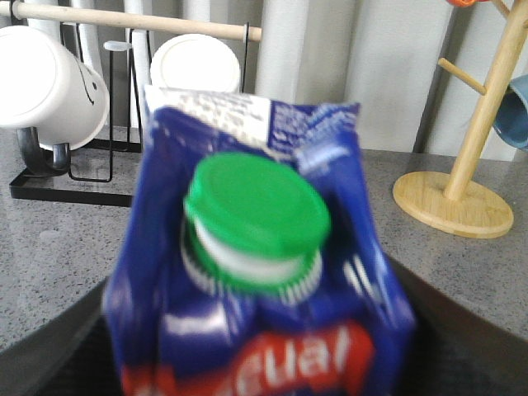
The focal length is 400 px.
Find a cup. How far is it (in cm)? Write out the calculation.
Location: (190, 61)
Edge pixels: (152, 58), (239, 65)
Size in the image = √((239 − 152)² + (65 − 58)²) = 87 px
Physical size ≈ 7.1 cm
Distance = focal length × physical size ÷ size in the image = 400 × 7.1 ÷ 87 = 32.6 cm
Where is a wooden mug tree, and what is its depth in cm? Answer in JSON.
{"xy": [455, 205], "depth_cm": 46.9}
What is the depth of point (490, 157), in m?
0.624
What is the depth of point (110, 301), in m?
0.077
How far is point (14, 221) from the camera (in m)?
0.376
